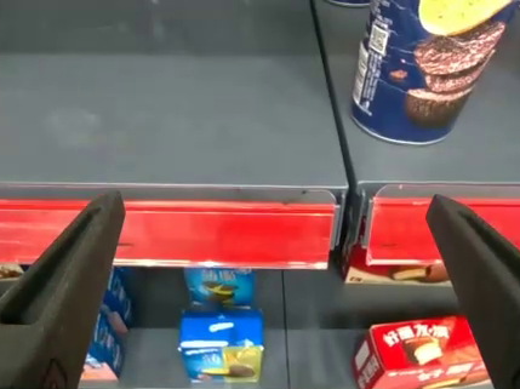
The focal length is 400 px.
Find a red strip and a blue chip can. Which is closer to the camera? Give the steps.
Red strip: pixel (236, 234), depth ≈ 23.4 cm
Blue chip can: pixel (430, 38), depth ≈ 20.1 cm
Compare the depths: 20.1 < 23.4
Closer: blue chip can
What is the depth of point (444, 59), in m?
0.21
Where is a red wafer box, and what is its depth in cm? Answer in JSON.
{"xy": [417, 356], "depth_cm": 47.3}
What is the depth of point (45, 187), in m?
0.23
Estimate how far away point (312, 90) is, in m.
0.29
